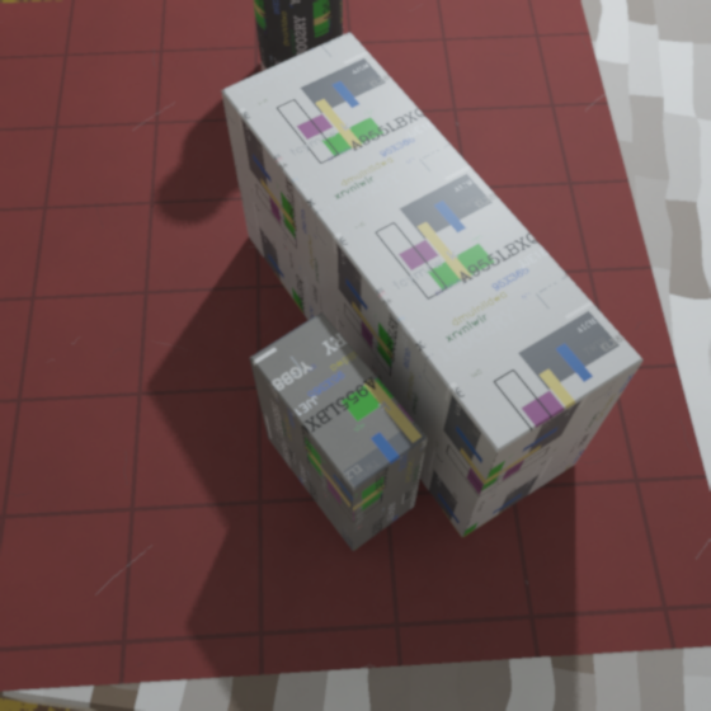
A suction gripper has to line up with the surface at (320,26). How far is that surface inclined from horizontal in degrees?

90

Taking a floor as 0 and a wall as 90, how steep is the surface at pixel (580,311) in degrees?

0

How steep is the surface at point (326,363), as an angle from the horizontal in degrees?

0

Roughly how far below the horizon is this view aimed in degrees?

62

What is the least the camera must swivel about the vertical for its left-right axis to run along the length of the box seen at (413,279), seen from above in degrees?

57

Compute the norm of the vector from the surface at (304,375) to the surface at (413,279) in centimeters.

6

